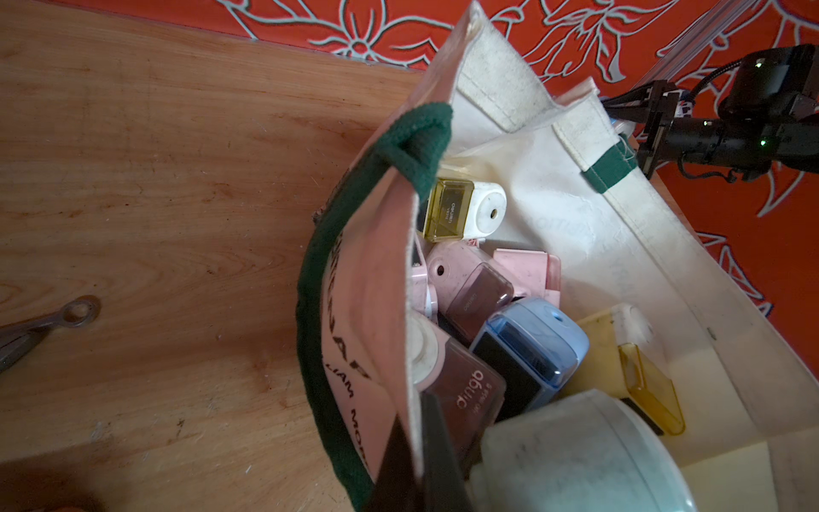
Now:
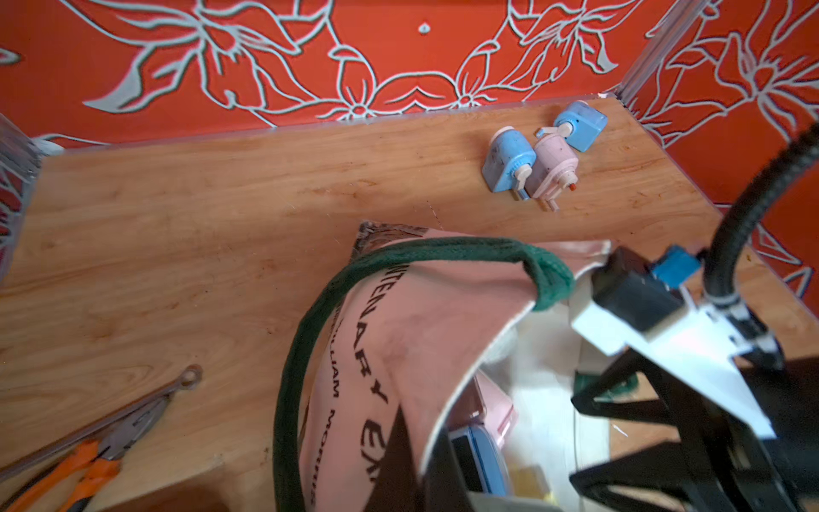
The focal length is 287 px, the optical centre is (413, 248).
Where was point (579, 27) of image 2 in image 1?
[602, 22]
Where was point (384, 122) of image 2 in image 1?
[387, 69]
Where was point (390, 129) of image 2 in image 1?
[392, 77]
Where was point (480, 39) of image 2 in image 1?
[507, 3]
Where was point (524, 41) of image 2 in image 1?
[548, 20]
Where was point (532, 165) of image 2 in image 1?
hidden
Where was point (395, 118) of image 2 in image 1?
[398, 69]
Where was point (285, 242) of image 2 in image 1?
[248, 169]
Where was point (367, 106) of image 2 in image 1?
[370, 46]
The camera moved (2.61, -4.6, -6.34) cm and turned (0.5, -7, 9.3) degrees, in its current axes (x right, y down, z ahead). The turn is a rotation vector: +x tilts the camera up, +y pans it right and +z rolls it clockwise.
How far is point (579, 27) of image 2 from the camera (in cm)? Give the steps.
In image 1: (602, 22)
Lens distortion: small, but non-square pixels can throw off triangulation
Depth by eye ≈ 56.6 cm
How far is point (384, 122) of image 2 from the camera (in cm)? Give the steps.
In image 1: (387, 69)
Lens distortion: small, but non-square pixels can throw off triangulation
Depth by eye ≈ 55.2 cm
